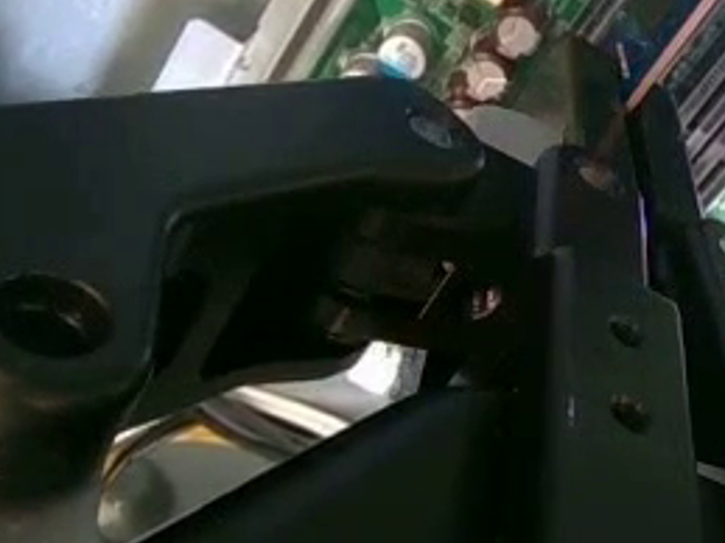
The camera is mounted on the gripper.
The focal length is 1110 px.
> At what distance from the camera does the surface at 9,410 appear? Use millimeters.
69 mm
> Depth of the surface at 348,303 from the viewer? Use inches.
4 in
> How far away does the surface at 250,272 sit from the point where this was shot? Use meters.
0.10 m
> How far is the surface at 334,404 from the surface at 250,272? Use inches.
6 in
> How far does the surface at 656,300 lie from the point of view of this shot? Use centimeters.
10 cm
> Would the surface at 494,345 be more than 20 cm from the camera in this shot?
no
